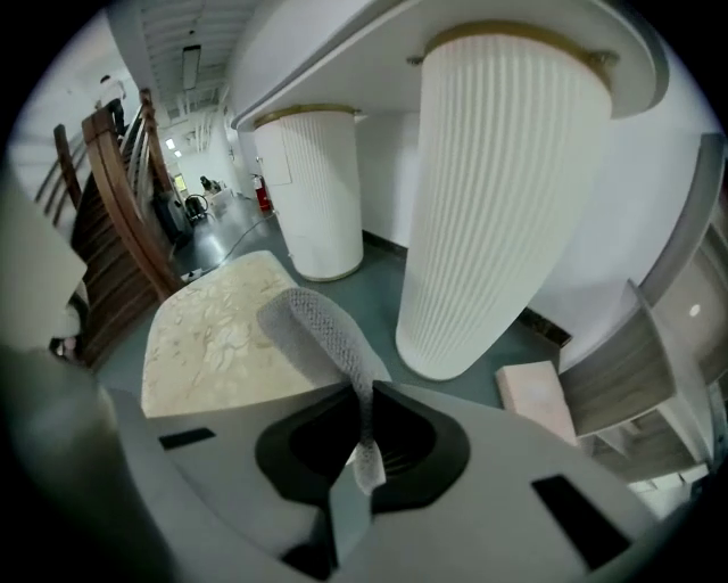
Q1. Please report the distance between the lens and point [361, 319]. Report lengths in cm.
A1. Roughly 70.1 centimeters.

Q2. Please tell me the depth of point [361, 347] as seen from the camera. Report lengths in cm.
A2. Roughly 9.7 centimeters.

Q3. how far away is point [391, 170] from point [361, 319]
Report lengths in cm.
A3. About 70.5 centimeters.

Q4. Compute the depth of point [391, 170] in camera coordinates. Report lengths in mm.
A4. Depth: 704 millimeters.

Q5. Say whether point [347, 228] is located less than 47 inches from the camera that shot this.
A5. Yes.

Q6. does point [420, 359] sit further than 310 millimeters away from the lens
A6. Yes.

